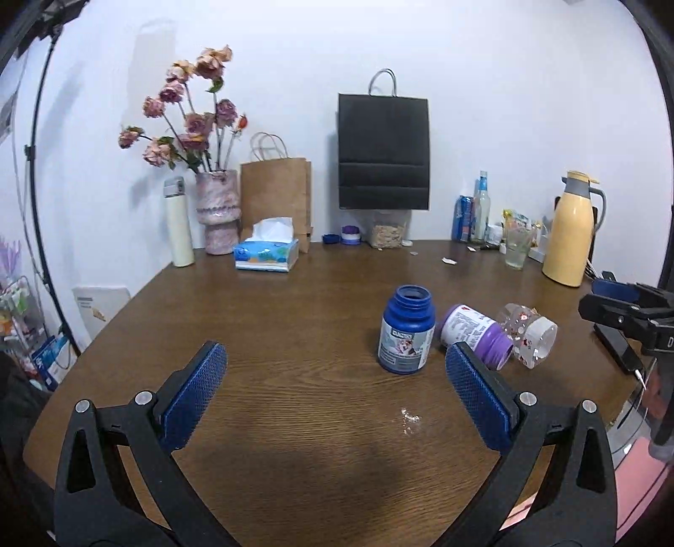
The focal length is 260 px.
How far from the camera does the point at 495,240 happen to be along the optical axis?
812 mm

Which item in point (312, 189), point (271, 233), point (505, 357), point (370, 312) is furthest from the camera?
point (312, 189)

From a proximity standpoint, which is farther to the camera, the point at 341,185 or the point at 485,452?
the point at 341,185

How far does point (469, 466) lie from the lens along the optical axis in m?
0.159

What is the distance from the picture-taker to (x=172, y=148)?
0.528 metres

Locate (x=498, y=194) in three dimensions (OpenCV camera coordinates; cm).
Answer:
(62.5, -28.4, 82.9)

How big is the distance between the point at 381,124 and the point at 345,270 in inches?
15.34

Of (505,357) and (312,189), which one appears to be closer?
(505,357)

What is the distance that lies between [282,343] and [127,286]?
875mm

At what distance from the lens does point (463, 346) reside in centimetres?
9.8

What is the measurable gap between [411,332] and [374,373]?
0.073 meters

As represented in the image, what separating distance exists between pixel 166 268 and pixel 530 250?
1123 millimetres

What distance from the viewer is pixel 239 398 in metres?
0.245

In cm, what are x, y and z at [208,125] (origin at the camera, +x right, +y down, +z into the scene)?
(-29.8, -33.5, 49.0)

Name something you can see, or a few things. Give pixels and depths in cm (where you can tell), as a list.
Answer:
- brown table (295, 303): 44.8 cm
- white flask (179, 223): 56.7 cm
- tissue box (268, 250): 55.8 cm
- flower vase (217, 211): 63.0 cm
- jar (388, 234): 73.3 cm
- yellow thermos (571, 229)

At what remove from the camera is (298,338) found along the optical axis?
356 millimetres

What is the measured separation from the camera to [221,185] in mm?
612

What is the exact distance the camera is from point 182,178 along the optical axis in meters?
0.546
